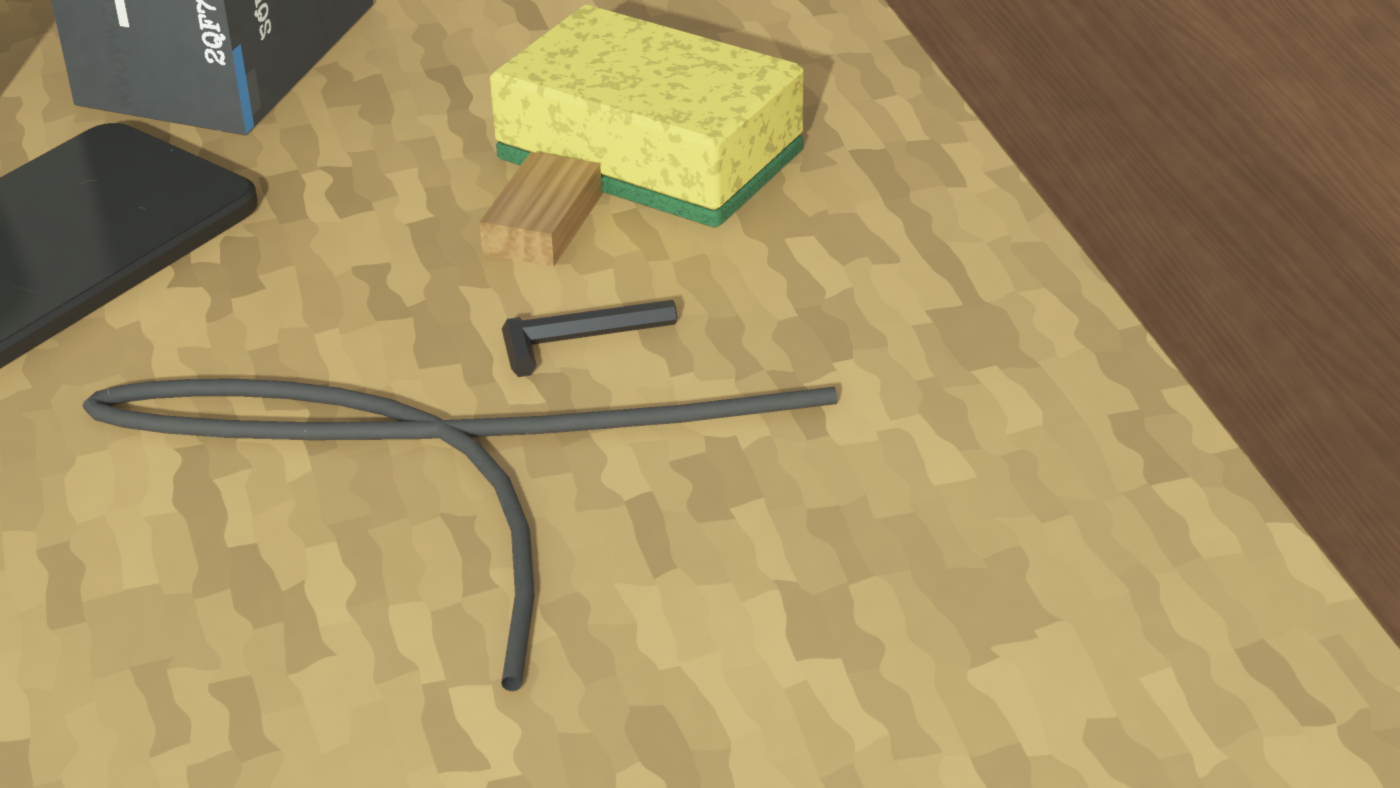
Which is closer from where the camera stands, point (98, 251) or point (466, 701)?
point (466, 701)

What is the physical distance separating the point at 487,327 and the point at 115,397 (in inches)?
4.28

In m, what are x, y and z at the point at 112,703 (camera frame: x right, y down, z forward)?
(-0.143, 0.075, 0.559)

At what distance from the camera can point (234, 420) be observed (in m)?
0.639

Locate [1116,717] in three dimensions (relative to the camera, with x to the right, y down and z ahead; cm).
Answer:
(9.9, 7.7, 54.8)

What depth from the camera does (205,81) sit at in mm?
761

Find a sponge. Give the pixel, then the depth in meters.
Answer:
[652,112], 0.713 meters

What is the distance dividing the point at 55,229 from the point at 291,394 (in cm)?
11.6

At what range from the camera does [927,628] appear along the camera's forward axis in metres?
0.573

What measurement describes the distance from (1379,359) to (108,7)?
1.518 m

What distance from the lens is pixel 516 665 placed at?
55.9 cm

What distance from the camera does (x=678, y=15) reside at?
2.722 feet

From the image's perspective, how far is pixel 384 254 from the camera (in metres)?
0.712

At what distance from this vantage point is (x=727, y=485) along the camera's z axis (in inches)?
24.38

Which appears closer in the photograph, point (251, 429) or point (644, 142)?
point (251, 429)

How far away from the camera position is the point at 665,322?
0.676 metres

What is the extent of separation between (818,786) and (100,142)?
359 mm

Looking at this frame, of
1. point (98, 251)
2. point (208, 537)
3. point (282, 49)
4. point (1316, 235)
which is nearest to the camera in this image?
point (208, 537)
